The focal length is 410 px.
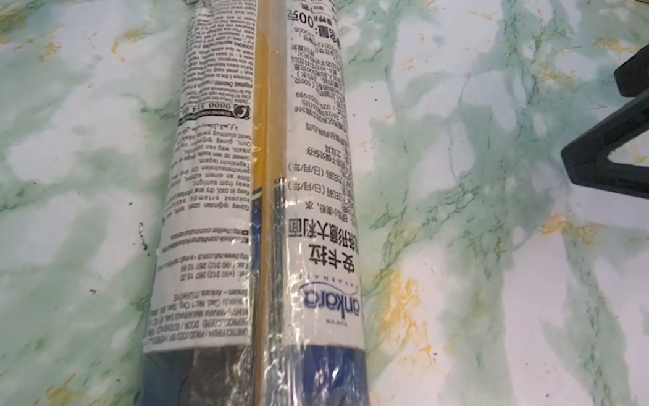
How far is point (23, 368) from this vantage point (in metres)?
0.145

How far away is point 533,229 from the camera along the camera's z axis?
0.214m

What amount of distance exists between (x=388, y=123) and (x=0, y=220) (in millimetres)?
182

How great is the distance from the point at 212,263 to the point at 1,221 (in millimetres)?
94

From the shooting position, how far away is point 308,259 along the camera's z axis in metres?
0.148

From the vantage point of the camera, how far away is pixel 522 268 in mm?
202

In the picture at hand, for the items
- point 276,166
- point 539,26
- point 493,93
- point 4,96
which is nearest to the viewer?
point 276,166

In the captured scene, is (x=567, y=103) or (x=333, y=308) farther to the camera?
(x=567, y=103)

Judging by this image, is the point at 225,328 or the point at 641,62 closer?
the point at 225,328

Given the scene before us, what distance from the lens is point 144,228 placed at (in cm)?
17.5

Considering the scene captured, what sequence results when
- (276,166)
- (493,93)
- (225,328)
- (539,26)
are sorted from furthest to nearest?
(539,26)
(493,93)
(276,166)
(225,328)

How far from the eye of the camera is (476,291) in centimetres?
19.2

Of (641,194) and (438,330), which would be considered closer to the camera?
(641,194)

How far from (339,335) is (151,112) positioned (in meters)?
0.136

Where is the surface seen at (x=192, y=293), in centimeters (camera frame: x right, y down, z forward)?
(-4.3, 2.8, 13.8)

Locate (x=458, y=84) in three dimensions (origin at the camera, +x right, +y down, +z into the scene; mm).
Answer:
(82, -68, 252)

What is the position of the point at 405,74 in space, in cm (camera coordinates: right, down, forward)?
(4.9, -7.2, 24.7)

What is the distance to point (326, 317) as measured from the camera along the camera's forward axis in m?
0.142

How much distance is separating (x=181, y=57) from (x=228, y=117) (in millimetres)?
76

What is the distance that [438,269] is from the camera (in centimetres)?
19.3

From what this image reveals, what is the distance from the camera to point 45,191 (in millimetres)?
174

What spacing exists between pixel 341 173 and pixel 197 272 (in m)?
0.070

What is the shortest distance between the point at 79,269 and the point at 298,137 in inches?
3.90
